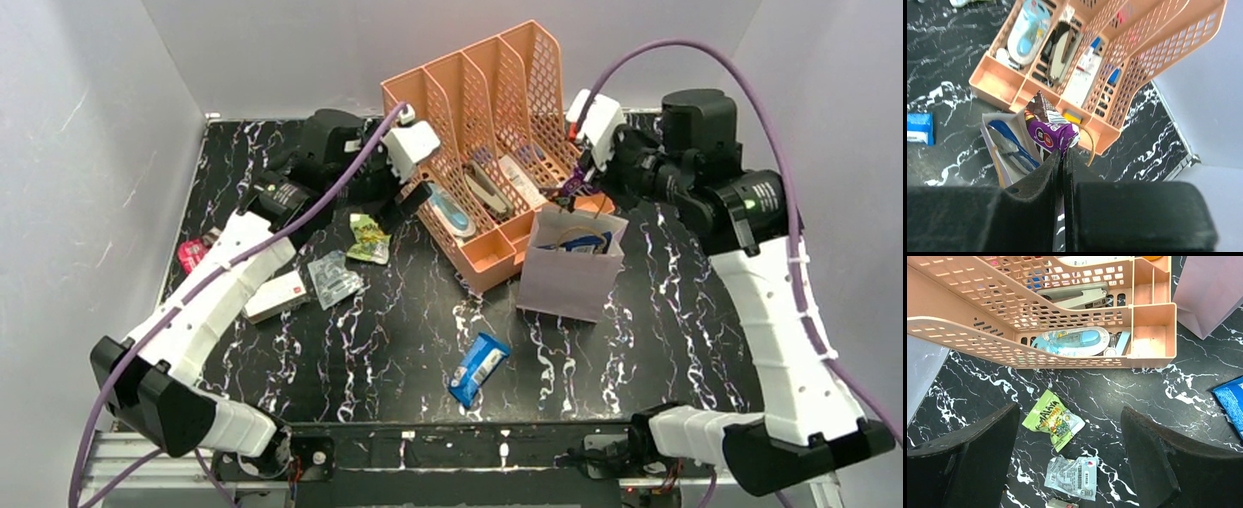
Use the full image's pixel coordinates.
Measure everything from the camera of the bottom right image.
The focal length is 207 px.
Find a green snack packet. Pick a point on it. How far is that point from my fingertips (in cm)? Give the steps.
Where the fingertips would meet: pixel (1068, 409), depth ≈ 14.9 cm
Green snack packet: pixel (1055, 420), depth ≈ 40.8 cm
Forward = object depth - fingertip depth = 40.8 - 14.9 = 25.9 cm
Right of the fingertips ≈ -2.8 cm
Down from the fingertips ≈ 5.4 cm
Total distance = √(forward² + right² + down²) = √(25.9² + (-2.8)² + 5.4²) = 26.6 cm
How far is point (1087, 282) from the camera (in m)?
0.40
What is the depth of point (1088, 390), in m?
0.42
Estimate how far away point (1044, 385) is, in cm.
44.5
